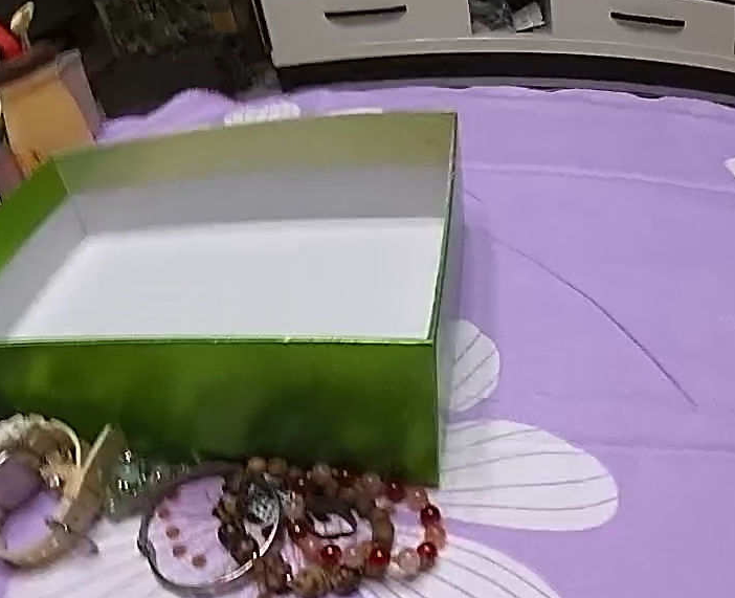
The white TV cabinet at (559, 17) — depth?
A) 15.72 metres
B) 3.60 metres
C) 1.72 metres
D) 7.52 metres
Answer:
C)
How far is the spot at pixel (616, 357) from me, looking through this camera?
A) 0.95 metres
B) 0.53 metres
C) 0.30 metres
Answer:
C)
For this image, determine the depth of the spot at pixel (281, 48).
A) 7.29 metres
B) 3.69 metres
C) 14.40 metres
D) 1.87 metres
Answer:
D)
